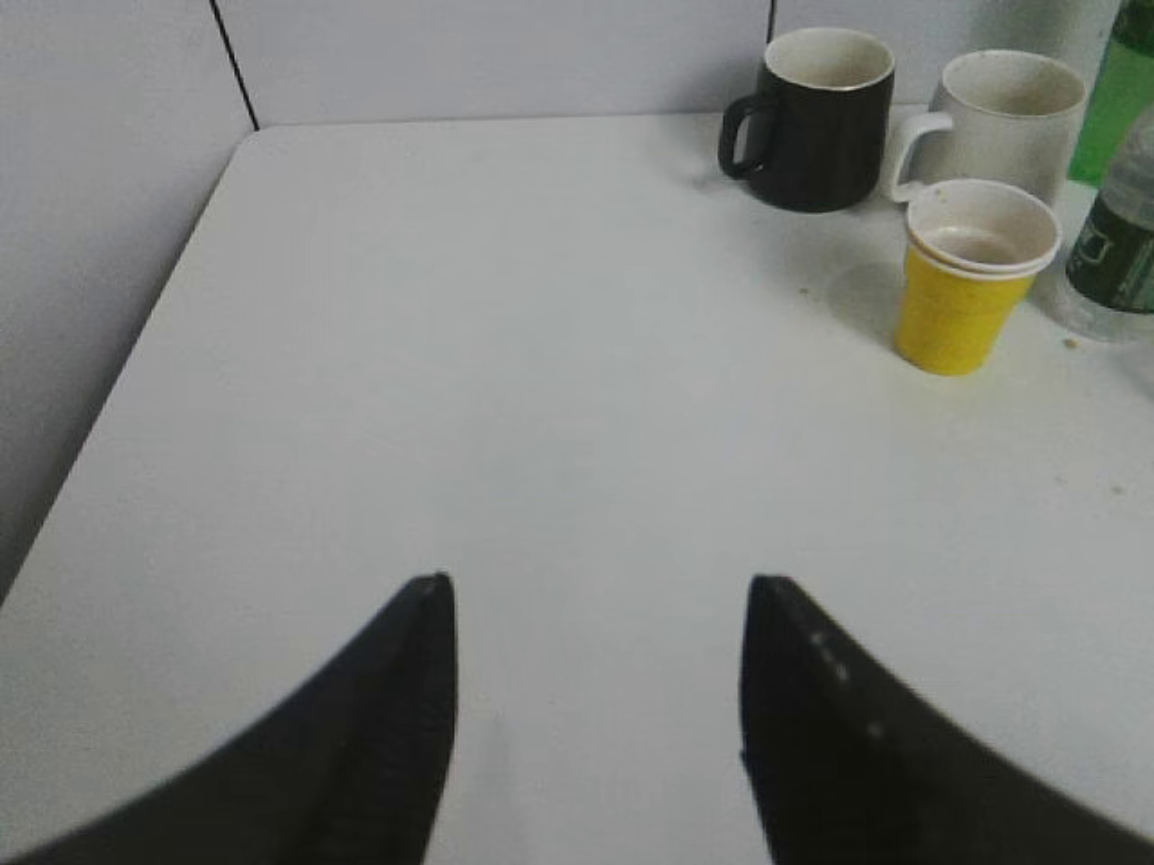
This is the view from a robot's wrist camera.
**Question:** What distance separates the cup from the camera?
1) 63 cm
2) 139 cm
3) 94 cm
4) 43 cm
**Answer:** 4

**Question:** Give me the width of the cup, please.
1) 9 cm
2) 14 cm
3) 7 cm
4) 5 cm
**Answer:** 3

